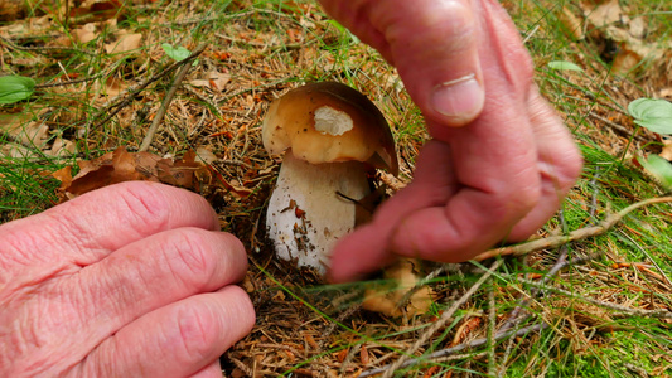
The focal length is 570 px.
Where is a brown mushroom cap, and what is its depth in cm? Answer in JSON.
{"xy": [329, 126], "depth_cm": 21.2}
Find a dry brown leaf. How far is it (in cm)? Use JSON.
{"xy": [111, 171], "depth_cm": 24.4}
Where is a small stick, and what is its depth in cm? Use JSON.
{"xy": [139, 88], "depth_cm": 28.7}
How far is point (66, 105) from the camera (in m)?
0.308
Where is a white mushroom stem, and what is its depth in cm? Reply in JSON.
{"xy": [313, 208], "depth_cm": 23.7}
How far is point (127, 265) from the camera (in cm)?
19.1
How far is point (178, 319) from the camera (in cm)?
18.2
